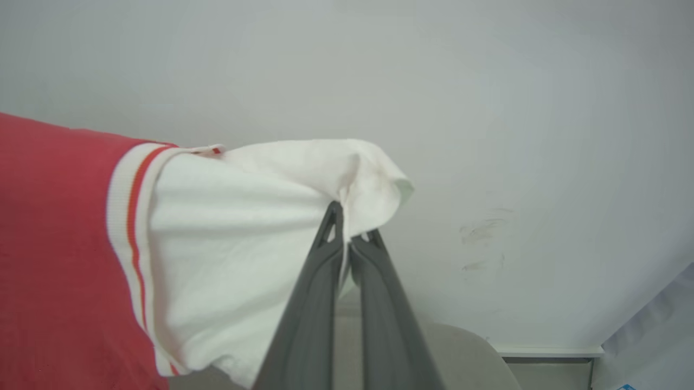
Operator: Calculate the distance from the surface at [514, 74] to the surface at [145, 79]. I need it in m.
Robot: A straight line from the surface at [514, 74] to the surface at [145, 79] would be 0.513 meters long.
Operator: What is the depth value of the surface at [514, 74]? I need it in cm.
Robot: From where the picture was taken, the surface at [514, 74] is about 36.6 centimeters away.
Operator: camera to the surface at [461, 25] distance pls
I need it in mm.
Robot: The camera is separated from the surface at [461, 25] by 336 millimeters.
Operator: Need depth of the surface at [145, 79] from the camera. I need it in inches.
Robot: The estimated depth of the surface at [145, 79] from the camera is 13.9 inches.
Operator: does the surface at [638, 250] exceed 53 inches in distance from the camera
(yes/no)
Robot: no
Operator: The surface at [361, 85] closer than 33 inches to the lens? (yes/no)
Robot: yes
